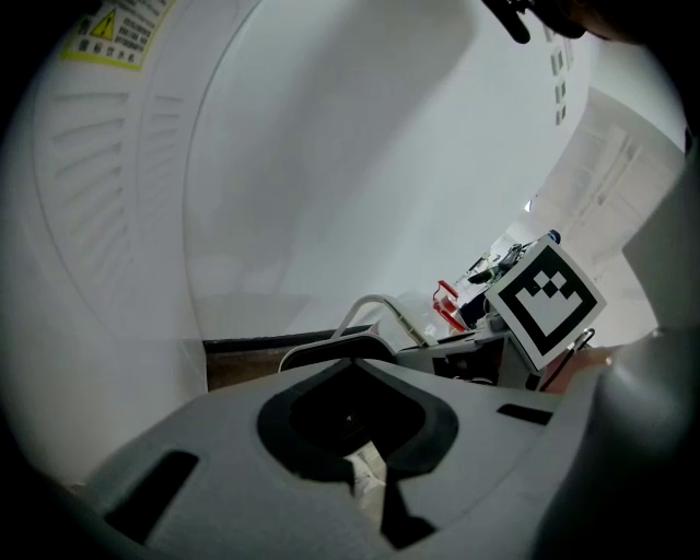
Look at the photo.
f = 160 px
estimated depth of the surface at (312, 236): 30.9cm
the surface at (376, 287) observed depth: 56.5cm
range to the surface at (306, 219): 27.6cm
depth to the surface at (382, 277): 52.8cm
less depth (the surface at (279, 202) vs the surface at (482, 181)): the surface at (279, 202)
